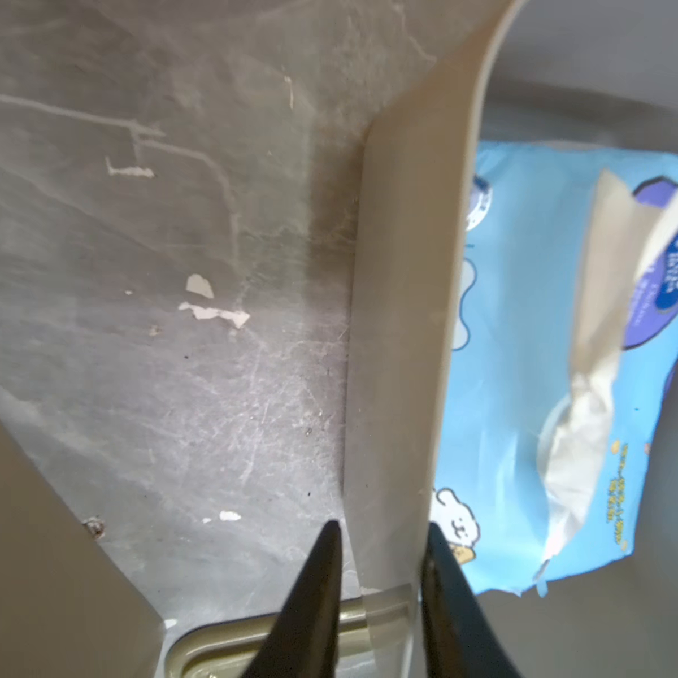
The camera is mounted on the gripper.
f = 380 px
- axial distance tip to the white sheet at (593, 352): 2cm
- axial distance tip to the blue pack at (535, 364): 2cm
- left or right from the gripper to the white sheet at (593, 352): right
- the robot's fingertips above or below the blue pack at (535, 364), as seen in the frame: below
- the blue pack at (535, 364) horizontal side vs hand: right
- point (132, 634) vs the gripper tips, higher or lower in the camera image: lower
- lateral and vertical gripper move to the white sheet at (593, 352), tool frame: 6cm to the right and 4cm up
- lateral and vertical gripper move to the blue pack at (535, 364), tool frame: 4cm to the right and 4cm up
